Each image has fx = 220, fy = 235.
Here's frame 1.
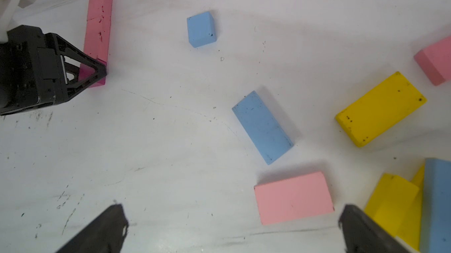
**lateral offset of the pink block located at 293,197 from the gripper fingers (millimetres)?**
right by 52

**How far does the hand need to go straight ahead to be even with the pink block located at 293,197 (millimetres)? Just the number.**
68

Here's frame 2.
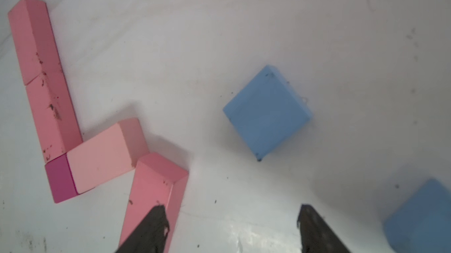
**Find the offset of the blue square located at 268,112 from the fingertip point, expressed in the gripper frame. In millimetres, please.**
right by 16; up by 36; forward by 25

